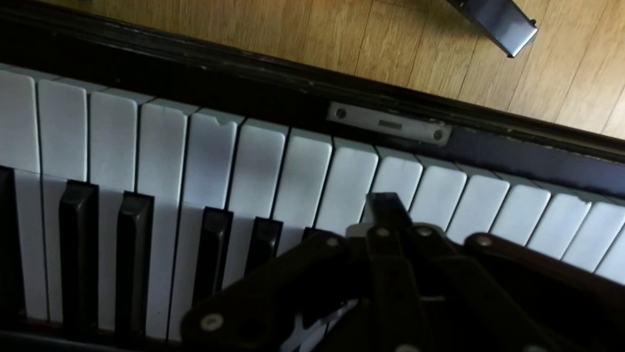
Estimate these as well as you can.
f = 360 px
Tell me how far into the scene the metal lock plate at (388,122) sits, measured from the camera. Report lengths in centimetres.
19.4
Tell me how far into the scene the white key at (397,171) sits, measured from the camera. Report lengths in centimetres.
18.2
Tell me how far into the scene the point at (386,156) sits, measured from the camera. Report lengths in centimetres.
18.1
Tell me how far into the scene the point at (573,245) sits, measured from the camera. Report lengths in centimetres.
20.0
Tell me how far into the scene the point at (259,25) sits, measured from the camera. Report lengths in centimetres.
81.4
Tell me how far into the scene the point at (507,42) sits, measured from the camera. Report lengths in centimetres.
74.4
